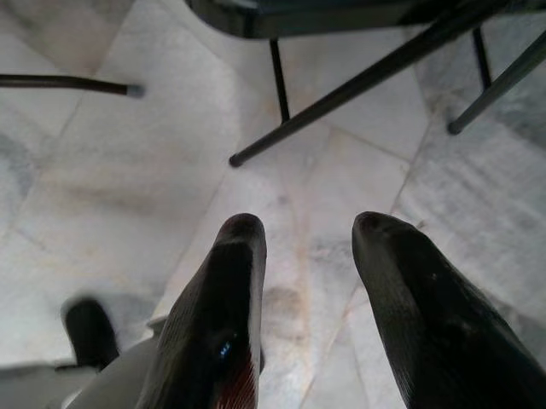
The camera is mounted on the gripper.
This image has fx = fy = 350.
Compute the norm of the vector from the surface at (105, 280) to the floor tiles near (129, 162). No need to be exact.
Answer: 23 centimeters.
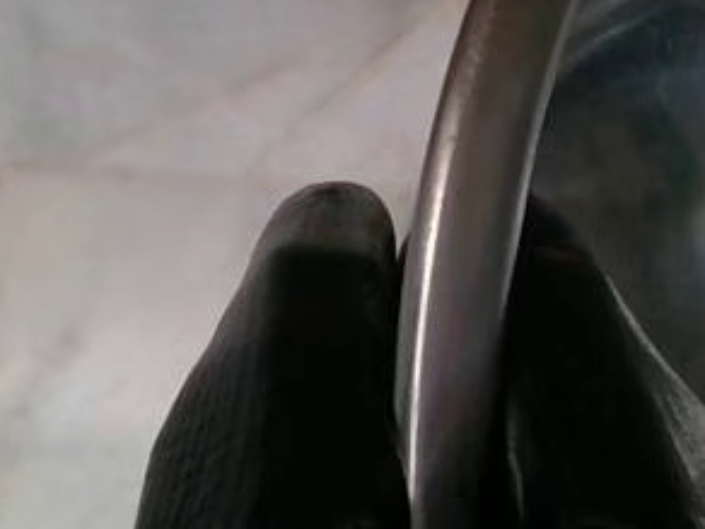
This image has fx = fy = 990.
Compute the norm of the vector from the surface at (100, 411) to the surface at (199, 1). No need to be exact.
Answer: 32 centimeters.
